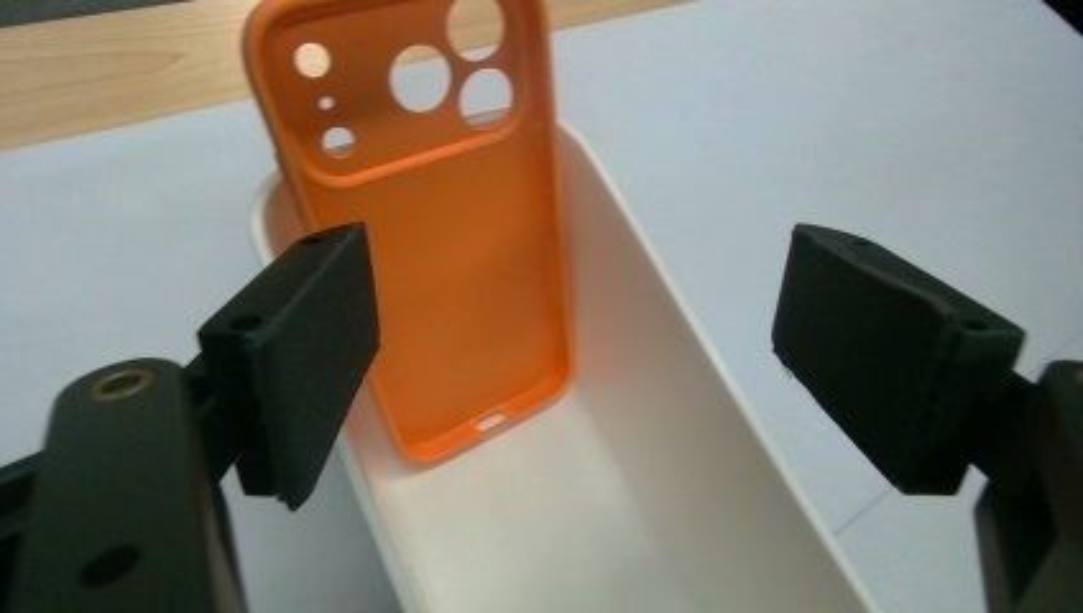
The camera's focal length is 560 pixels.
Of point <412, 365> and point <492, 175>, point <492, 175> is higher.
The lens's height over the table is 22cm.
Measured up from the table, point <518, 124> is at 10cm.
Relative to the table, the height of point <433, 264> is 7cm.
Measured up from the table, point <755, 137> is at 0cm.
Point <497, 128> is 9cm above the table.
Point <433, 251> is 7cm above the table.
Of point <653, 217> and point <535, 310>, point <653, 217> is lower.
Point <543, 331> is 3cm above the table.
